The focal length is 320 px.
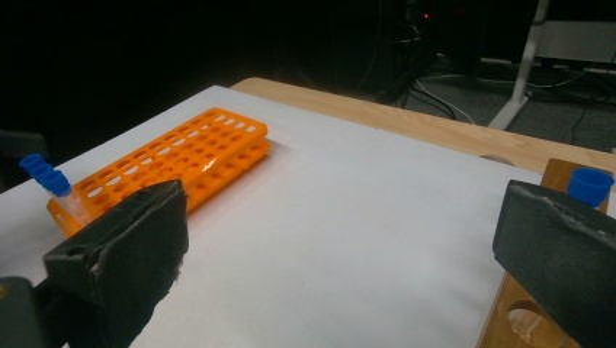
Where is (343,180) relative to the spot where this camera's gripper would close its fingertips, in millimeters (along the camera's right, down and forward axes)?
(34, 2, 261)

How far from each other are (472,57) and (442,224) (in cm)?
151.5

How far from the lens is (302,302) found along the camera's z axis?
0.862 feet

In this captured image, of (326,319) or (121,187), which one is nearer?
(326,319)

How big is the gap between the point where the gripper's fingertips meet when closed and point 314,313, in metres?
0.18

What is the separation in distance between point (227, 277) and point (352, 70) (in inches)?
58.51

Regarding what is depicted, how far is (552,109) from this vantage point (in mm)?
1465

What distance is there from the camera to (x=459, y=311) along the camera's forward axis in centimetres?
23.7

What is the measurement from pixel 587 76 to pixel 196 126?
2.02m

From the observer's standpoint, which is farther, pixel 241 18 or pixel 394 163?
pixel 241 18

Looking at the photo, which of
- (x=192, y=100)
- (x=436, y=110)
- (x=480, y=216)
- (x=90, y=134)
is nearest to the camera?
(x=480, y=216)

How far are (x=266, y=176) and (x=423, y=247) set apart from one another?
207 millimetres

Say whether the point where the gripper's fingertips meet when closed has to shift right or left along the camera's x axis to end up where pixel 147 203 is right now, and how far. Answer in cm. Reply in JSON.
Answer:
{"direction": "left", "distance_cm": 4.5}

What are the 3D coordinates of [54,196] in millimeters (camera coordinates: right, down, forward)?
(-217, 20, 269)

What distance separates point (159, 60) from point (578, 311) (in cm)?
131.3

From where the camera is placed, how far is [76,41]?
890 millimetres

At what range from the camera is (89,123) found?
959mm

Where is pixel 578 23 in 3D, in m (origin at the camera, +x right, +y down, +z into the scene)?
(1.062, -0.586, 1.229)

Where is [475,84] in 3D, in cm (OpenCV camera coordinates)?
(94.8, -50.0, 176.7)

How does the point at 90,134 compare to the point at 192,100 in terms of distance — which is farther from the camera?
the point at 90,134

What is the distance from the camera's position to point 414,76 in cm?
187.0

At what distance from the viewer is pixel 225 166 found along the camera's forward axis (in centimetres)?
39.6

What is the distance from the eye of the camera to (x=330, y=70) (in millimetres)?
1642

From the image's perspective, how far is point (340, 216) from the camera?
0.33 meters

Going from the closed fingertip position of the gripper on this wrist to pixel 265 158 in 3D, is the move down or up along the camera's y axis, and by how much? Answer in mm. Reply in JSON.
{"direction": "up", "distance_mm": 27}

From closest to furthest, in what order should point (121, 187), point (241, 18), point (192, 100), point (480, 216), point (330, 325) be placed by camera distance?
1. point (330, 325)
2. point (480, 216)
3. point (121, 187)
4. point (192, 100)
5. point (241, 18)

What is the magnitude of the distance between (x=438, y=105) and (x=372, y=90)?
1.177ft
